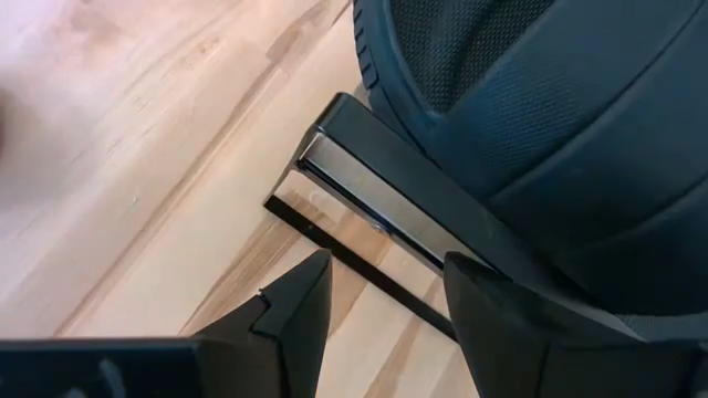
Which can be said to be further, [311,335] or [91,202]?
[91,202]

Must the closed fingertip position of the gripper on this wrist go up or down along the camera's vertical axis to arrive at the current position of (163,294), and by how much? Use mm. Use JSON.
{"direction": "down", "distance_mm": 38}

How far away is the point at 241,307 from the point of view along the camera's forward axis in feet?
0.222

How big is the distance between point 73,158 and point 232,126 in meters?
0.093

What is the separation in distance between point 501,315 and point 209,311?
0.667 feet

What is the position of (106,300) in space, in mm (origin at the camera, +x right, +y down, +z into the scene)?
(-148, 58, 210)

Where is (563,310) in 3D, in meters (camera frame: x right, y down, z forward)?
(0.039, 0.021, 0.068)

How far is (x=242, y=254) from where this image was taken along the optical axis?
23.5 cm

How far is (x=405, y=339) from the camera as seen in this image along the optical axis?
265mm

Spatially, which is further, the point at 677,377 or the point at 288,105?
the point at 288,105

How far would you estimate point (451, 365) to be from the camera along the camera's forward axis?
0.901 ft

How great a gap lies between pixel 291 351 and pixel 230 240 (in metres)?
0.185

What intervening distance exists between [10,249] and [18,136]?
2.52 inches

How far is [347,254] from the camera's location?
0.840 ft

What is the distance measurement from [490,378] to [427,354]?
0.208 meters

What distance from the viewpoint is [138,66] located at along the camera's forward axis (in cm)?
22.3

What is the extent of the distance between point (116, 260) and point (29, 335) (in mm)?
57

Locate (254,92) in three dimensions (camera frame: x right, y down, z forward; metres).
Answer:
(-0.070, -0.075, 0.243)

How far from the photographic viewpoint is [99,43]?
21.7cm

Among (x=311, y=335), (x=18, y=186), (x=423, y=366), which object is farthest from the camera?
(x=423, y=366)

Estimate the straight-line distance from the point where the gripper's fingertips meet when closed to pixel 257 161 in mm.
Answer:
160

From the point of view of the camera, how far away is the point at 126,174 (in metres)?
0.217

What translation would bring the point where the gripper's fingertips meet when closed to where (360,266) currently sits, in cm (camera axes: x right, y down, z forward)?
(-0.8, 2.7, 14.9)

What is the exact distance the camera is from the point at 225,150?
23.6cm

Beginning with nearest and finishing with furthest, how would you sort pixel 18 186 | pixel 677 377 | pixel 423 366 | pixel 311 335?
pixel 677 377
pixel 311 335
pixel 18 186
pixel 423 366

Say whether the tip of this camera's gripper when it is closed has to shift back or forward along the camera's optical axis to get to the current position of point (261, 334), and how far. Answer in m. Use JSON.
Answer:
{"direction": "back", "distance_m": 0.051}
